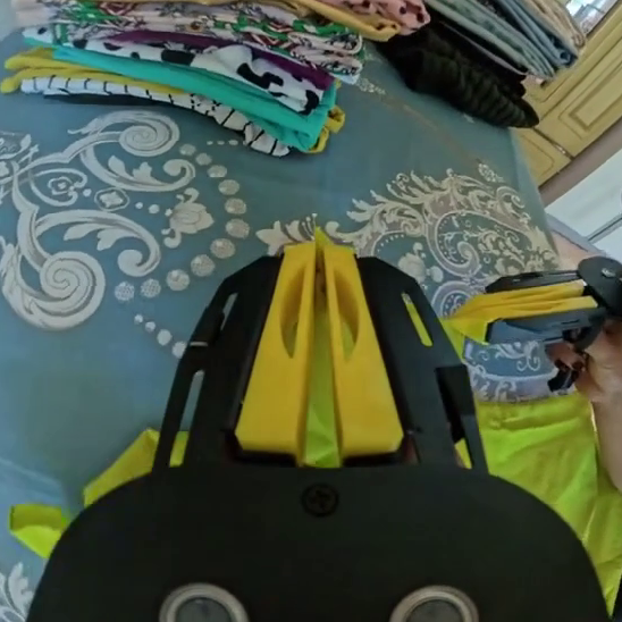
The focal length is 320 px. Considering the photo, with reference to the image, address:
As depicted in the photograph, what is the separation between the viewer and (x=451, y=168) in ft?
1.388

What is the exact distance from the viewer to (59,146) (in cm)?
23.7

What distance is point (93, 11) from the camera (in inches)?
5.85

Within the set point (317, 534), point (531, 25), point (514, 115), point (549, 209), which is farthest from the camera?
point (549, 209)

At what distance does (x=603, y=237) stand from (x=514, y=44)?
1887mm

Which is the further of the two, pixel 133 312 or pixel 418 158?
pixel 418 158

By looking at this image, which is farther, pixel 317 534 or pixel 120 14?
pixel 120 14

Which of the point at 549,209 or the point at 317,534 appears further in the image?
the point at 549,209

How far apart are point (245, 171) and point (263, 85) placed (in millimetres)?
93

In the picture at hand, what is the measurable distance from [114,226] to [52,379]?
13.6cm

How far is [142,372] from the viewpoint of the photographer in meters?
0.220

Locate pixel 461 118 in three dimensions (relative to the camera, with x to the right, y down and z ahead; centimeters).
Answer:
(29.3, -36.3, 49.9)

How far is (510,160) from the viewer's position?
0.510 metres

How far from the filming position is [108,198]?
0.805 ft

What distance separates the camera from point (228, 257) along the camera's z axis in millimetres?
270

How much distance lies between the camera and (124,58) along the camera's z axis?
21.0 cm

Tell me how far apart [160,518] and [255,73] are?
0.293m

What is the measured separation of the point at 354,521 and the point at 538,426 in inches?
15.32

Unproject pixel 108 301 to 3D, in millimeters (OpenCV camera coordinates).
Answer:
(-160, -3, 225)

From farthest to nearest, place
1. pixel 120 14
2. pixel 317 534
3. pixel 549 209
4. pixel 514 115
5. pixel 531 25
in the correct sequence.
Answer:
1. pixel 549 209
2. pixel 514 115
3. pixel 531 25
4. pixel 120 14
5. pixel 317 534

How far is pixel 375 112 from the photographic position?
40.8 cm

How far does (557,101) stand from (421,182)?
124.9cm

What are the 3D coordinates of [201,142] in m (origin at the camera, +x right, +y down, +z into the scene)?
(-0.119, -0.174, 0.295)
